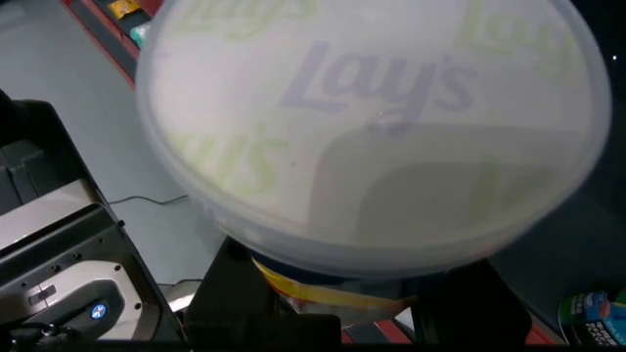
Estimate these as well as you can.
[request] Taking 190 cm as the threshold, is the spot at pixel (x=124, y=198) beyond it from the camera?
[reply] Nope.
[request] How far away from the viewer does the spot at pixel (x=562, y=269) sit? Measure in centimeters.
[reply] 27.4 cm.
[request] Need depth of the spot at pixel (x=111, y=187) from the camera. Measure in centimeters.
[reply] 136.7 cm.
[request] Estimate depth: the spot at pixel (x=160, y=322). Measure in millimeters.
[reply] 358 mm.
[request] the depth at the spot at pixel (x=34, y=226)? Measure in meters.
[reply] 0.390 m.
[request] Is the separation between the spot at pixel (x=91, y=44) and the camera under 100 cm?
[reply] Nope.
